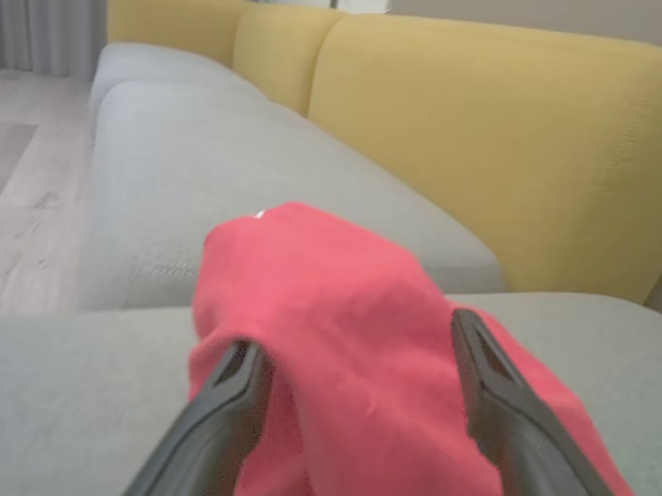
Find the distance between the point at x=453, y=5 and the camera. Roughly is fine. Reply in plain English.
It's about 1362 mm away.
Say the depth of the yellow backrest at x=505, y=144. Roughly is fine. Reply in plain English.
740 mm from the camera.
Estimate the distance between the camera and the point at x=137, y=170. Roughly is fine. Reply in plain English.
638 mm from the camera.
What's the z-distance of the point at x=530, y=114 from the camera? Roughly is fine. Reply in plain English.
703 mm, roughly.
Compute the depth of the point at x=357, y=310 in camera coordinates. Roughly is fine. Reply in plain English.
That's 111 mm.
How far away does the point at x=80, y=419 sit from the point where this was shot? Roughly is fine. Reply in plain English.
Roughly 203 mm.
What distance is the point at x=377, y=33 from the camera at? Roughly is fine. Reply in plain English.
1176 mm, roughly.
